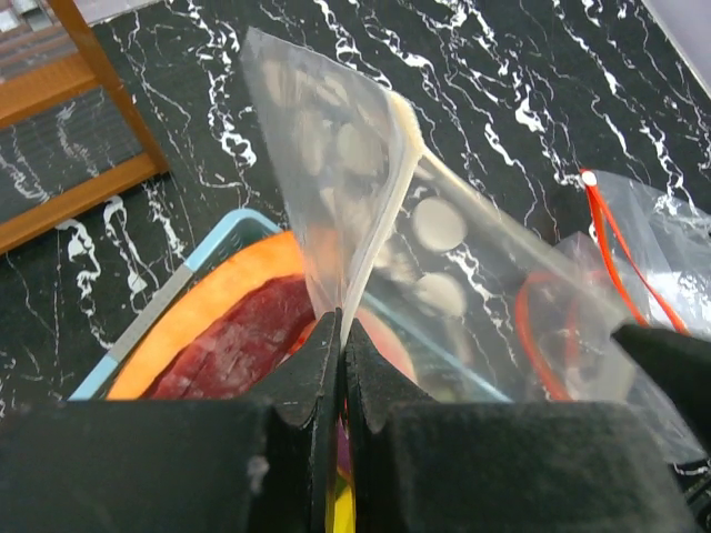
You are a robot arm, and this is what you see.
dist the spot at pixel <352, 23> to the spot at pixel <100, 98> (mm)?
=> 270 mm
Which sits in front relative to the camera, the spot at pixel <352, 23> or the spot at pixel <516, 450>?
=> the spot at pixel <516, 450>
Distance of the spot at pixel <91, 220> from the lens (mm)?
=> 391 mm
